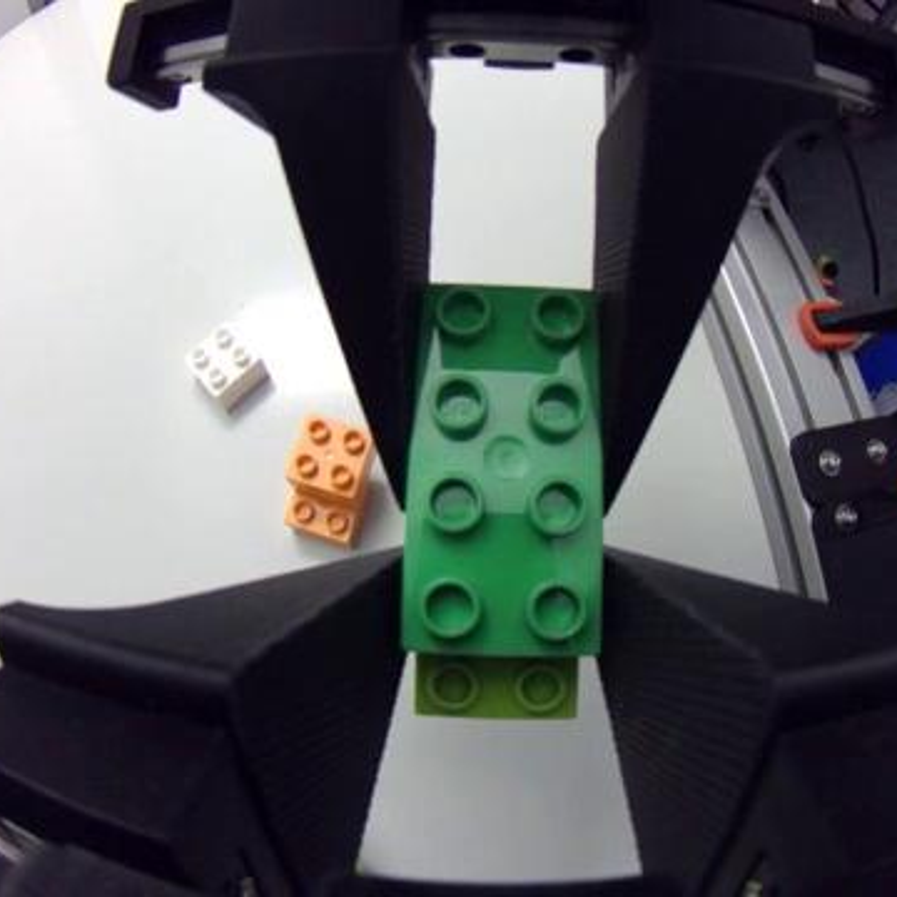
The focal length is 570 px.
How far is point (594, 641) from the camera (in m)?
0.081
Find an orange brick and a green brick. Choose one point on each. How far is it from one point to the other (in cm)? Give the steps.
Orange brick: pixel (332, 457), depth ≈ 23.0 cm
Green brick: pixel (504, 464), depth ≈ 9.0 cm
Gap across the image ≈ 7.1 cm
Depth gap = 23.0 - 9.0 = 14.0 cm
Total distance = √(gap across the image² + depth gap²) = √(7.1² + 14.0²) = 15.7 cm
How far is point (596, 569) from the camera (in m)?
0.085
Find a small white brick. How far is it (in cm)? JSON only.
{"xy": [227, 370], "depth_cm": 25.9}
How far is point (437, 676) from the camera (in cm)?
8.9
